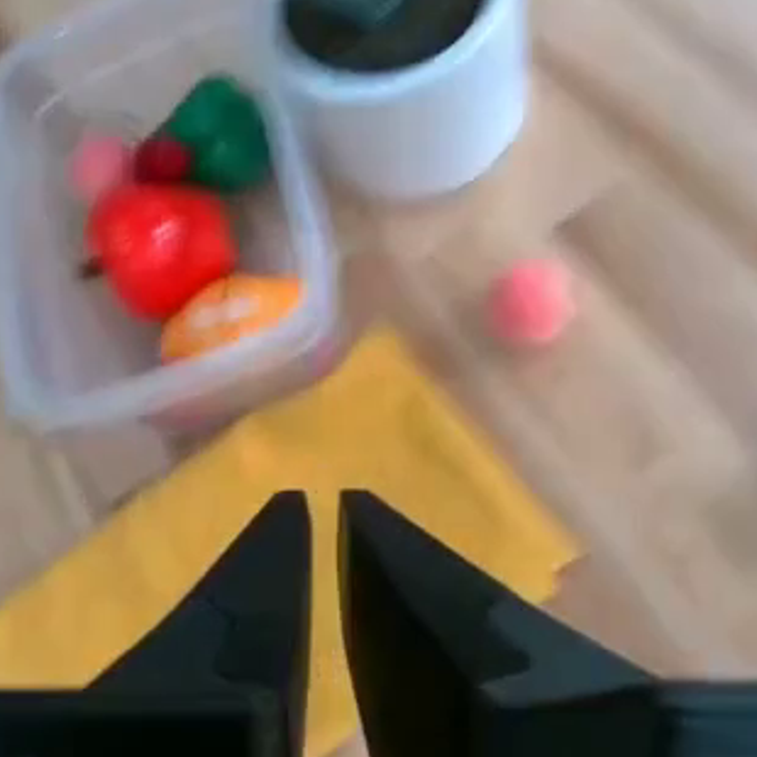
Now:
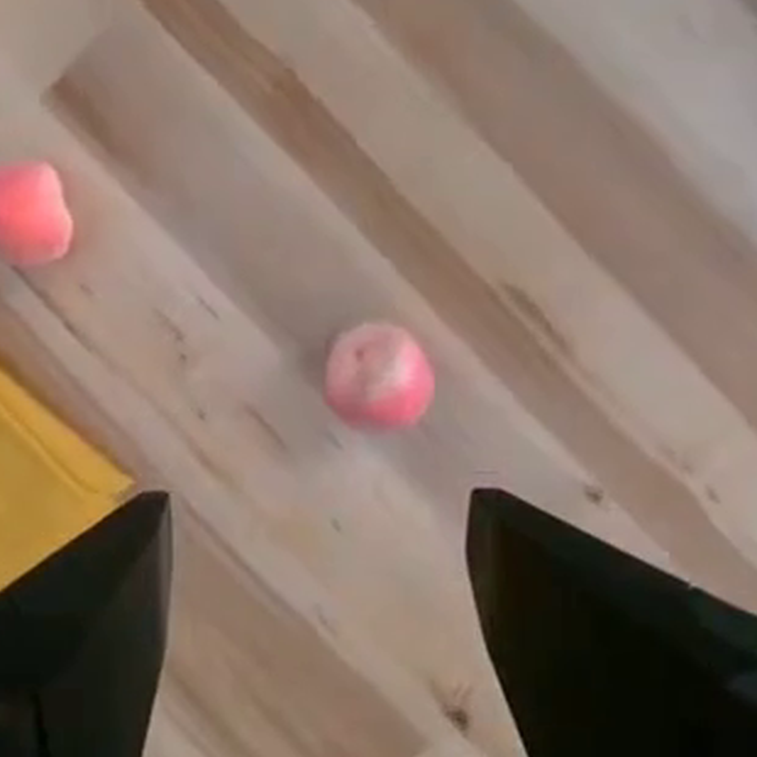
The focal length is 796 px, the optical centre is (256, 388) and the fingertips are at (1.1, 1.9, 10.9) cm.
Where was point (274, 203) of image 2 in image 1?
out of view
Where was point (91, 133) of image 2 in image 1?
[592, 259]
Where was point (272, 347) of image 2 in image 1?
[743, 448]
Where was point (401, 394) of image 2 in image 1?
out of view
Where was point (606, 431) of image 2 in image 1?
out of view
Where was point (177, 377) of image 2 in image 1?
[638, 462]
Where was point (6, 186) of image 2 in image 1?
[514, 283]
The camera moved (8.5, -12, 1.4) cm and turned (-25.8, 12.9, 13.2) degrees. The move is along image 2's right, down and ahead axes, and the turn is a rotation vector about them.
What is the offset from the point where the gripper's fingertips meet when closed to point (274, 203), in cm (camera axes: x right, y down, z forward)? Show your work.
Same point in image 1: out of view, so can't triangulate
Depth by eye ≈ 24.7 cm
Right of the camera = (x - centre x) × depth / focal length = (274 - 256) × 24.7 / 796 = 0.6 cm
Down from the camera = (y - centre y) × depth / focal length = (203 - 388) × 24.7 / 796 = -5.7 cm
Offset = (right, down, depth) - fingertips = (0.6, -5.7, 24.7) - (1.1, 1.9, 10.9) = (-0.5, -7.6, 13.8) cm
Between the fingers? no
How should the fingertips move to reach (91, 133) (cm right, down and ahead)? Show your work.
Same point in image 1: (592, 259)
Lens distortion: small
With the camera's turn undone = (592, 259) rotated by (25.8, -12.9, -13.2) degrees = (355, -212)
Shift in y = -212 - 133 = -345 px
Pixels from centre = -212 - 388 = -600 px
Depth = (focal length × move down - pixels from centre × move ahead) / shift = (796 × (-12) - (-600) × 1.4) / (-345) = (-9552 - (-840)) / (-345) = -8712 / (-345) = 25.3 cm
Right of the camera = (x - centre x) × depth / focal length = (91 - 256) × 25.3 / 796 = -5.2 cm
Down from the camera = (y - centre y) × depth / focal length = (133 - 388) × 25.3 / 796 = -8.1 cm
Offset = (right, down, depth) - fingertips = (-5.2, -8.1, 25.3) - (1.1, 1.9, 10.9) = (-6.3, -10.0, 14.4) cm
Between the fingers? no
